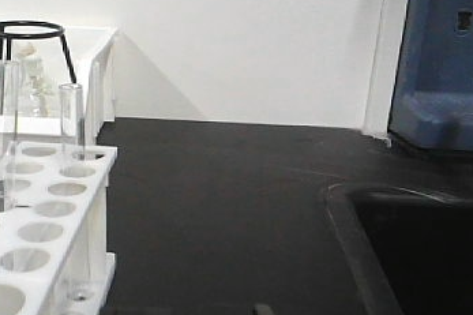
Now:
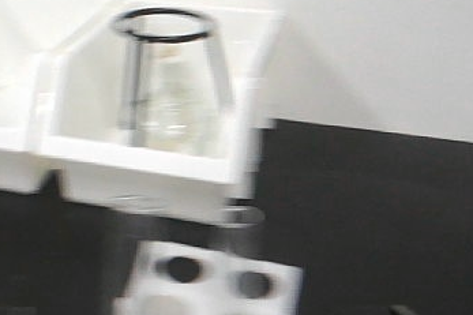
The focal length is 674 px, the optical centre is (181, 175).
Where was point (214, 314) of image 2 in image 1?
[59, 166]
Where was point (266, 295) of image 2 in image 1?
[97, 158]
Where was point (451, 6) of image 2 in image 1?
[240, 19]
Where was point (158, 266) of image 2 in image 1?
[19, 151]
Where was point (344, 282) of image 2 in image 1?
[168, 203]
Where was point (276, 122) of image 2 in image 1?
[119, 118]
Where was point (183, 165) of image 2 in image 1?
[40, 125]
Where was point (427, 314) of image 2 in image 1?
[226, 214]
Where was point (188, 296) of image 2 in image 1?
[41, 160]
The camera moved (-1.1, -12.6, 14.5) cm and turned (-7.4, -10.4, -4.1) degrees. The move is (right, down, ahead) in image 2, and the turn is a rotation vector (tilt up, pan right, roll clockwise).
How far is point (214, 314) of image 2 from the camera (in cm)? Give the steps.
In image 1: (59, 166)
Lens distortion: small
Corrected for the turn = (59, 166) rotated by (7.4, 10.4, 4.1) degrees = (186, 75)
Disparity in y = 75 - 314 = -239 px
Pixels from centre = 75 - 175 = -100 px
Depth = (focal length * move down - pixels from centre * move ahead) / disparity = (674 * (-12.6) - (-100) * 14.5) / (-239) = (-8492.4 - (-1450)) / (-239) = -7042.4 / (-239) = 29.5 cm
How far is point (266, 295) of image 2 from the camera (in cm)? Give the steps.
In image 1: (97, 158)
Lens distortion: small
Corrected for the turn = (97, 158) rotated by (7.4, 10.4, 4.1) degrees = (224, 69)
Disparity in y = 69 - 295 = -226 px
Pixels from centre = 69 - 175 = -106 px
Depth = (focal length * move down - pixels from centre * move ahead) / disparity = (674 * (-12.6) - (-106) * 14.5) / (-226) = (-8492.4 - (-1537)) / (-226) = -6955.4 / (-226) = 30.8 cm
